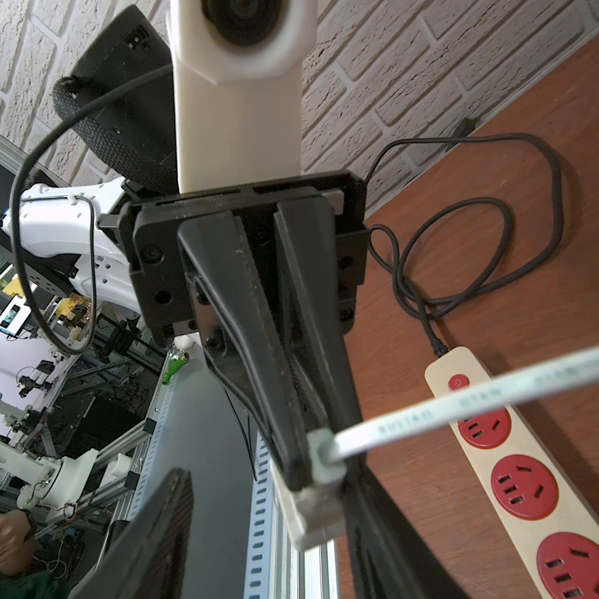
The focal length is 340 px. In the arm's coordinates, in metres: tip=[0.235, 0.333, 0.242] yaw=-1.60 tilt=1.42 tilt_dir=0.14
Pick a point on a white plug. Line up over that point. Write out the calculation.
White plug: pixel (312, 511)
Spot straight below the gripper: (291, 496)
Gap right in the picture ≈ 0.006 m
Gap up in the picture ≈ -0.005 m
Picture right, in the arm's axes = (cos(yaw), sin(yaw)) = (cos(-1.60), sin(-1.60)) = (-0.029, -1.000)
Picture up, in the arm's axes = (-sin(yaw), cos(yaw)) = (1.000, -0.029)
Move = gap right × picture right + gap up × picture up = 0.006 × (-0.029, -1.000) + (-0.005) × (1.000, -0.029) = (-0.005, -0.006) m
Target = tip + move = (0.235, 0.333) + (-0.005, -0.006) = (0.230, 0.327) m
Distance to move = √((-0.005)² + (-0.006)²) = 0.008 m
Lined up before moving (within 0.02 m)? 0.008 < 0.02, so yes
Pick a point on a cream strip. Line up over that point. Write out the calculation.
Cream strip: pixel (482, 469)
Spot straight below the gripper: (291, 496)
Gap right in the picture ≈ -0.006 m, after correcting for the viewing angle (in raw pixels, the point is right of the landing spot)
Gap up in the picture ≈ 0.073 m
Picture right, in the arm's axes = (cos(yaw), sin(yaw)) = (cos(-1.60), sin(-1.60)) = (-0.029, -1.000)
Picture up, in the arm's axes = (-sin(yaw), cos(yaw)) = (1.000, -0.029)
Move = gap right × picture right + gap up × picture up = -0.006 × (-0.029, -1.000) + 0.073 × (1.000, -0.029) = (0.073, 0.004) m
Target = tip + move = (0.235, 0.333) + (0.073, 0.004) = (0.308, 0.337) m
Distance to move = √(0.073² + 0.004²) = 0.073 m
Lined up before moving (within 0.02 m)? 0.073 ≥ 0.02, so no
